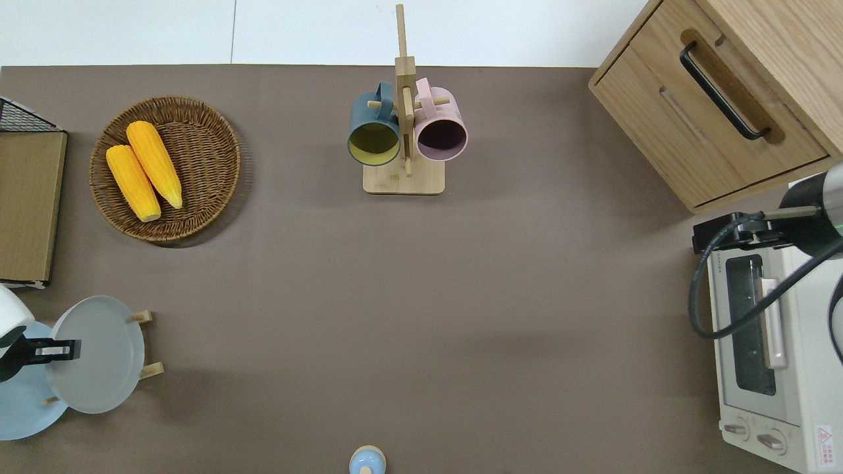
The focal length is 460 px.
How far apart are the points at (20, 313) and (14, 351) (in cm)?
7.6
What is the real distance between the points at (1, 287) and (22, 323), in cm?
5.2
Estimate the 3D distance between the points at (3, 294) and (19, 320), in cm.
3.7
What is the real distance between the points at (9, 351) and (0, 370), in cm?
2.2
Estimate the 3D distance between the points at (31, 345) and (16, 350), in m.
0.025
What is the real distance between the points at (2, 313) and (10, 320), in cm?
1.3
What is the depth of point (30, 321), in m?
0.522
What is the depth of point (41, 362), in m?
0.621
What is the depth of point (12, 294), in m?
0.524
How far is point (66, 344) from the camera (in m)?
0.613
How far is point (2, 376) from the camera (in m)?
0.548
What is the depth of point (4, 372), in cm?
54.5
